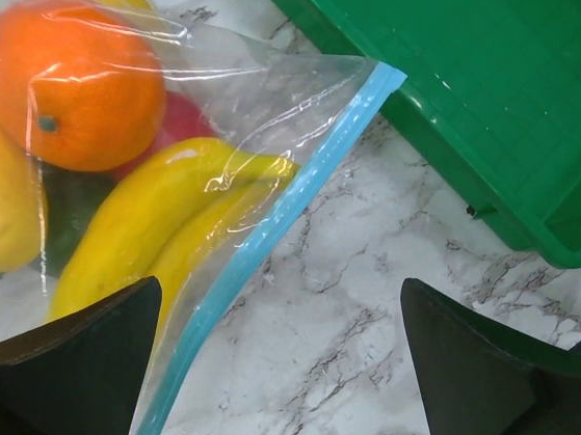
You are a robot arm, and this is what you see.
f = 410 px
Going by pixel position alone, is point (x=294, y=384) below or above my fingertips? Point (x=294, y=384) appears below the fingertips in the frame.
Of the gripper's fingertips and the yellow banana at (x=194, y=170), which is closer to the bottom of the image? The gripper's fingertips are nearer the bottom of the image than the yellow banana at (x=194, y=170).
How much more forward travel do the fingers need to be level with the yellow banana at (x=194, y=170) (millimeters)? About 74 millimeters, forward only.
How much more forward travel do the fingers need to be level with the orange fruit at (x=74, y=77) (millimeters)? About 67 millimeters, forward only.
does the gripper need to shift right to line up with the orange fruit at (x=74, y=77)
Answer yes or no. No
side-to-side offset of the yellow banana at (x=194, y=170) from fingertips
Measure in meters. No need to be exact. Probably 0.04 meters to the left.
